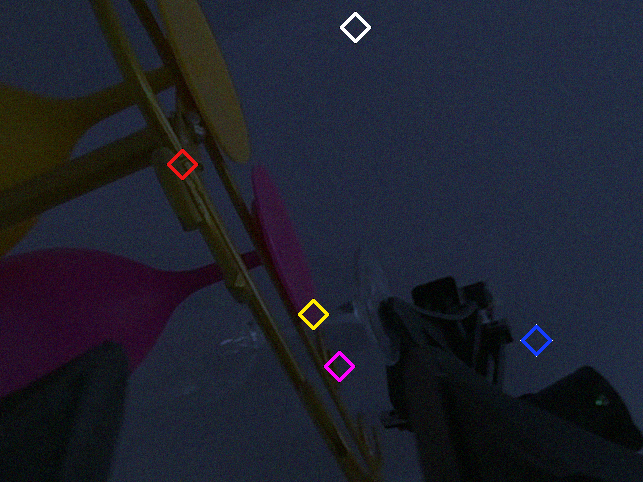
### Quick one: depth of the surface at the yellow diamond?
0.255 m.

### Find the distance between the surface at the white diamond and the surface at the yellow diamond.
0.391 m.

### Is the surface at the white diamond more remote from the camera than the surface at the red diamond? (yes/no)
Yes.

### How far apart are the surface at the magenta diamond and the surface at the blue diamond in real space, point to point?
0.191 m.

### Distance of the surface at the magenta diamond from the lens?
0.570 m.

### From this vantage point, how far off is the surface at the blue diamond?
0.554 m.

